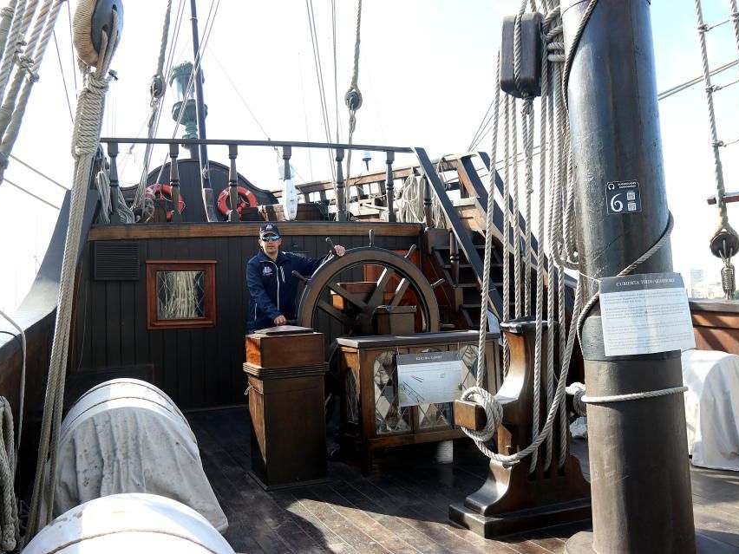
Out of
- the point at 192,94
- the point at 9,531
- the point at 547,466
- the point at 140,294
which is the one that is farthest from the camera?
the point at 192,94

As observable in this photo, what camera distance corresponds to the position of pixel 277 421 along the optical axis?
3.26 meters

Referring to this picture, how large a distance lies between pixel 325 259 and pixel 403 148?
240 centimetres

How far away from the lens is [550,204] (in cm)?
231

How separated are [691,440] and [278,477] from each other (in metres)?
1.99

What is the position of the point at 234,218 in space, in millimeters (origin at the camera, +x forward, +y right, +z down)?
(5675, -1117, -481)

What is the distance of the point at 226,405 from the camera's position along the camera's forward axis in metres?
5.34

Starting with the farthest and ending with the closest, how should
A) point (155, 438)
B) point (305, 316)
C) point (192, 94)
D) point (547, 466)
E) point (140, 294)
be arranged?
point (192, 94), point (140, 294), point (305, 316), point (547, 466), point (155, 438)

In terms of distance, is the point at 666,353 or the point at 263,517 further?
the point at 263,517

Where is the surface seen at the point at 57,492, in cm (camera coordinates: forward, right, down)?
(210, -96, 66)

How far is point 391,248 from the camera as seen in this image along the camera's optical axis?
6.05 m

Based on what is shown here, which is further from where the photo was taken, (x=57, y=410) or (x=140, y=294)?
(x=140, y=294)

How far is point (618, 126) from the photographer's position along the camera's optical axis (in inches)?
71.9

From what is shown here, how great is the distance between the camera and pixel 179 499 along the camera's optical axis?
2212 millimetres

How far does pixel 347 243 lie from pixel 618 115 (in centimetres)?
414

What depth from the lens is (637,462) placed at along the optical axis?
70.5 inches

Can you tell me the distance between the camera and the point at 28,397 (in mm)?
2800

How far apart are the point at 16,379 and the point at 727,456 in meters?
3.08

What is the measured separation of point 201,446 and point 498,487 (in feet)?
6.77

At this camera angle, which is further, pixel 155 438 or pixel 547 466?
pixel 547 466

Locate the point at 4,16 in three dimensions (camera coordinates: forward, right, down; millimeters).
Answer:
(1682, -897, -642)

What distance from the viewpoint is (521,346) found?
2684mm

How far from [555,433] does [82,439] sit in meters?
1.72
